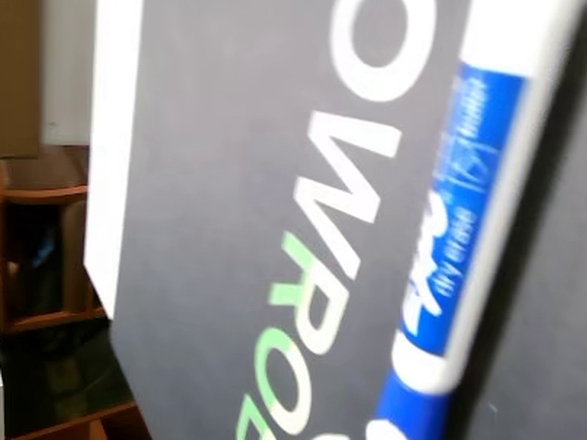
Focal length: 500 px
**Am I right that the surface at (x=60, y=331) is closer to the camera than the surface at (x=292, y=244), or not? Return a boolean.**
False

**Verify: the surface at (x=365, y=6) has smaller depth from the camera than the surface at (x=413, y=379). Return a boolean.**
False

**Which has more distance from the camera: the surface at (x=97, y=395) or the surface at (x=138, y=38)?**
The surface at (x=97, y=395).

**Checking: how far is the surface at (x=297, y=304) from my camera right now?**
Approx. 18.9 cm.

**What distance separates the surface at (x=97, y=395) from the surface at (x=413, y=379)?**
Approx. 215.0 cm.

**Estimate the distance that separates the surface at (x=297, y=304) and the surface at (x=365, y=6).**
Approx. 10.5 cm.

